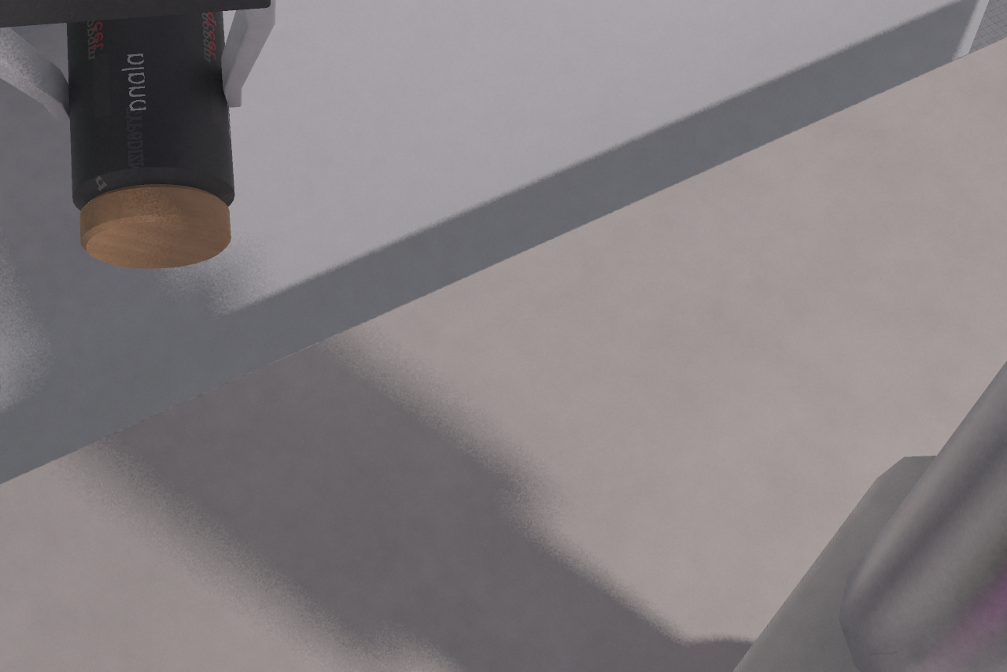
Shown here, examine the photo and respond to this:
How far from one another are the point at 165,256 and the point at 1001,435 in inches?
13.77

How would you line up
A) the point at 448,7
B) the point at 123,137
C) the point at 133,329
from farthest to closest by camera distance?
the point at 133,329 → the point at 448,7 → the point at 123,137

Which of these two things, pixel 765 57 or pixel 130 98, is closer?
pixel 130 98

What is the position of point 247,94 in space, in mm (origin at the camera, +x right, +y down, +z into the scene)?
(-131, -124, 734)

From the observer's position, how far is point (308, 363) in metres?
0.780

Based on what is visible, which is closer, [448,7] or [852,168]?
[448,7]

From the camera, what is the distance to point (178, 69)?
549 mm

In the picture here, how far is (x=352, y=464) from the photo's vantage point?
745 mm

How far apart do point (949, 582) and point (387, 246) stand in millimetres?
575

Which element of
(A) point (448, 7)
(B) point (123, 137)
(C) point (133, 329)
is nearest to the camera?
(B) point (123, 137)

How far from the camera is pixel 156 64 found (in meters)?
0.546

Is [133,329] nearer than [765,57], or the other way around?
[133,329]

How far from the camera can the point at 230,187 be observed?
0.560 meters

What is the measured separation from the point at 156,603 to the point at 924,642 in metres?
0.425

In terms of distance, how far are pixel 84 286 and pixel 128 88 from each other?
26.2 centimetres

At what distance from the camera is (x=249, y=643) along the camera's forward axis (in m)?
0.690

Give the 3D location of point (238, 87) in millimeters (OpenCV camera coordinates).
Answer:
(-103, -97, 557)

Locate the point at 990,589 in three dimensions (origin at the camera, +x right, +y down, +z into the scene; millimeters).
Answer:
(118, 62, 348)

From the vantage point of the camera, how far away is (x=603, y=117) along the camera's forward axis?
909mm

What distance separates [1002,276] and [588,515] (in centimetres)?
28.6

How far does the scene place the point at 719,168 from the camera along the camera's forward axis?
86.1 centimetres

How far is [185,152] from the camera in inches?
21.27

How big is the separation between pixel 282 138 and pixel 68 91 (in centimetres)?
21.2
